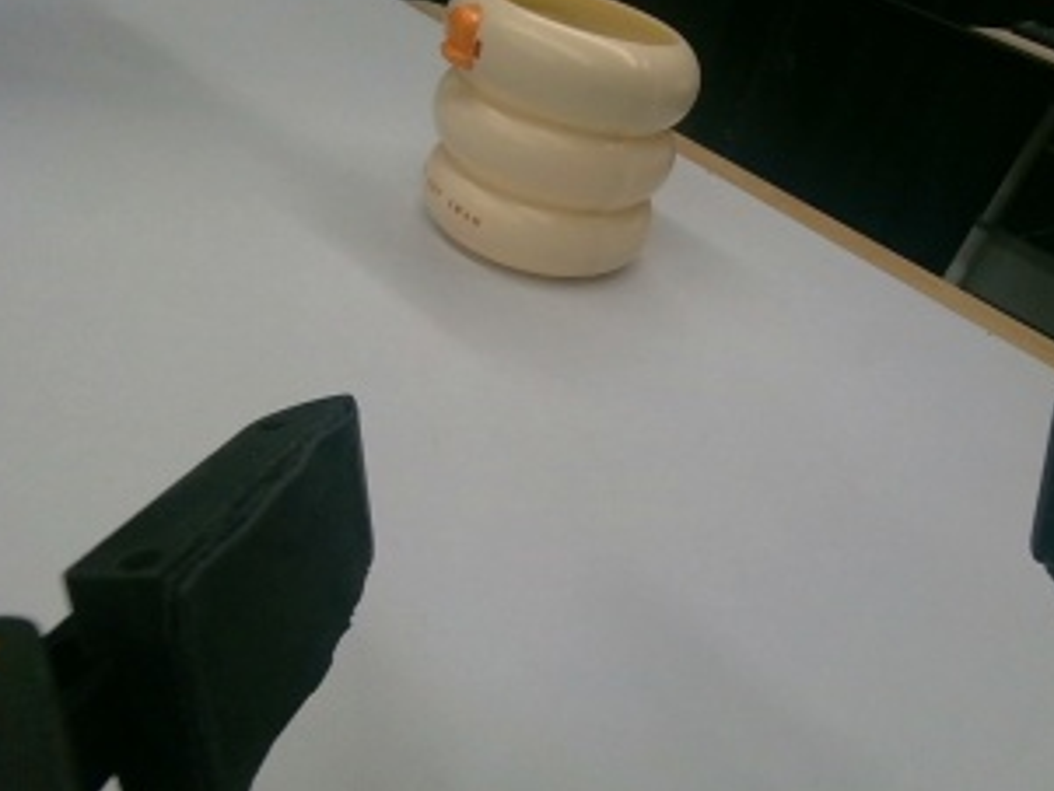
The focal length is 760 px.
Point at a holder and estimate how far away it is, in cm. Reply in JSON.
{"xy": [558, 124], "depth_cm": 28.1}
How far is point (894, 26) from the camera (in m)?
1.094
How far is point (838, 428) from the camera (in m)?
0.297
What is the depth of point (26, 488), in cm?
17.6
